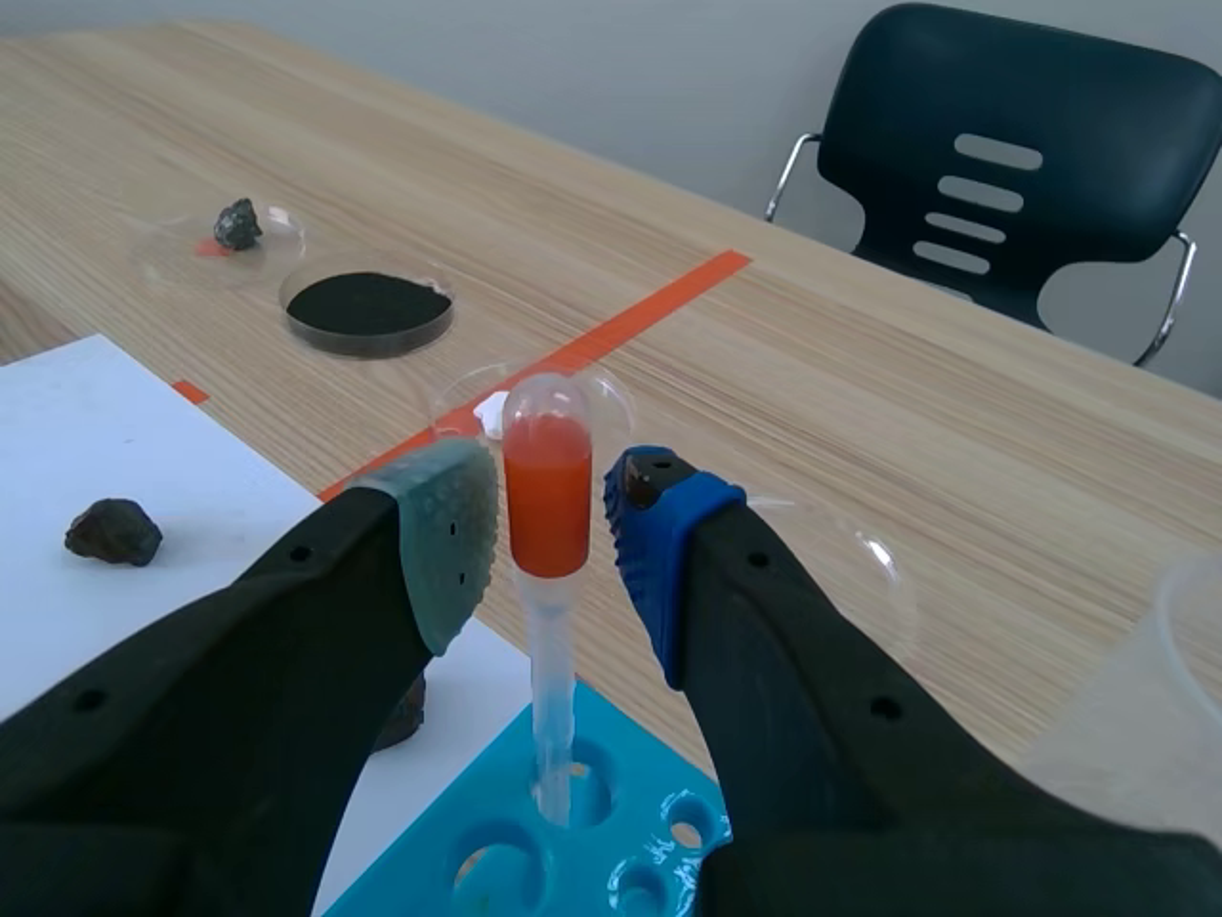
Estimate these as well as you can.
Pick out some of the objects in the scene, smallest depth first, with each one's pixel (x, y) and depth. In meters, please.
blue tube rack: [644, 820]; 0.145 m
clear plastic cup: [1138, 744]; 0.171 m
dark rock: [407, 717]; 0.217 m
dark rock: [111, 530]; 0.251 m
petri dish: [863, 577]; 0.294 m
white paper sheet: [81, 423]; 0.307 m
petri dish: [461, 405]; 0.344 m
black powder: [365, 312]; 0.389 m
petri dish: [375, 304]; 0.395 m
orange tape strip: [608, 335]; 0.404 m
dark rock: [237, 226]; 0.419 m
petri dish: [176, 249]; 0.421 m
black plastic chair: [984, 157]; 0.960 m

